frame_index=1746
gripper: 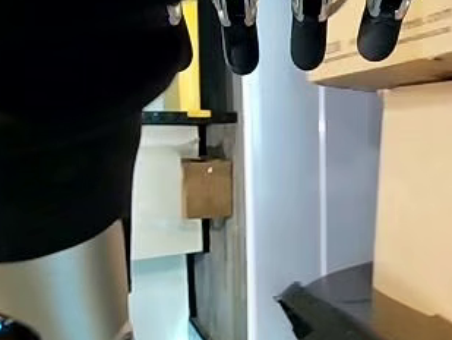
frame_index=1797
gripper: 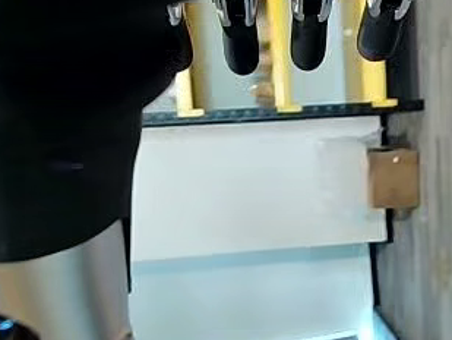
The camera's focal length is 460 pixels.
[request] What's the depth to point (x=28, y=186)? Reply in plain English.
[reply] Measured from the camera, point (x=28, y=186) is 7.5 cm away.
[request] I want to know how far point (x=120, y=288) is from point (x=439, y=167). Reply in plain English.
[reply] The Euclidean distance from point (x=120, y=288) to point (x=439, y=167) measures 149.6 cm.
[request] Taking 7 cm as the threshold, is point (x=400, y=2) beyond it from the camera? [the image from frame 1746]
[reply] Yes.
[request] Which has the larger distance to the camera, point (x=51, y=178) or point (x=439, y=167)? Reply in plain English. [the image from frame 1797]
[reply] From the camera's viewpoint, the farther of point (x=51, y=178) and point (x=439, y=167) is point (x=439, y=167).
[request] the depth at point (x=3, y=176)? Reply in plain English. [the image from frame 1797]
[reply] Along the camera's viewing axis, point (x=3, y=176) is 7.3 cm out.
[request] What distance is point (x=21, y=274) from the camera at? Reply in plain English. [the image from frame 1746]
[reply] As far as I can tell, point (x=21, y=274) is 8.5 cm from the camera.
